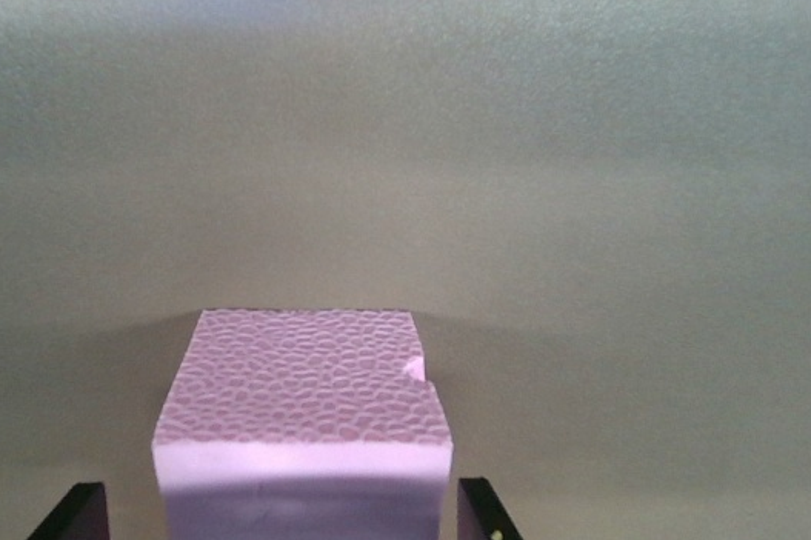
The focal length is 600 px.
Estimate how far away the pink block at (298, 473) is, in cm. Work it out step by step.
True size ~ 5.8 cm
Opposite edges: (156, 473), (450, 473)
Size in the image = 450 - 156 = 294 px
Distance from the camera = focal length * true size / size in the image = 600 * 5.8 / 294 = 11.8 cm
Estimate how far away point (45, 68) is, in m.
0.145
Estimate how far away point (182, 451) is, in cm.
11.6
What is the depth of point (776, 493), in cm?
19.8
